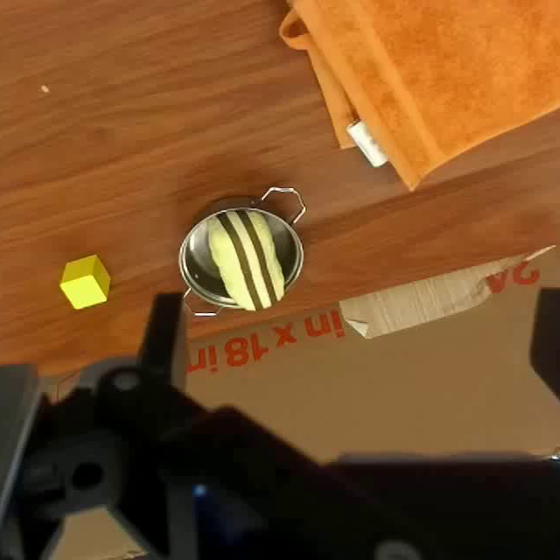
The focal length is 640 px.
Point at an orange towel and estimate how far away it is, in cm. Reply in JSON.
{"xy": [466, 35], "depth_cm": 42.9}
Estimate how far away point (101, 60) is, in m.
0.443
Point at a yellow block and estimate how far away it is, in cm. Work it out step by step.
Location: (86, 282)
Opposite edges: (61, 290), (109, 275)
Span in the image = √((109 - 61)² + (290 - 275)²) = 50 px
True span ≈ 4.1 cm
Distance from the camera = focal length · true span / span in the image = 640 · 4.1 / 50 = 52.5 cm
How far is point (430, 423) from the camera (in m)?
0.512
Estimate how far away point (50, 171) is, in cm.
49.9
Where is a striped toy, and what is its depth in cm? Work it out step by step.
Location: (246, 258)
Opposite edges: (232, 210), (259, 309)
Span in the image = √((259 - 232)² + (309 - 210)²) = 103 px
True span ≈ 8.4 cm
Distance from the camera = focal length · true span / span in the image = 640 · 8.4 / 103 = 52.2 cm
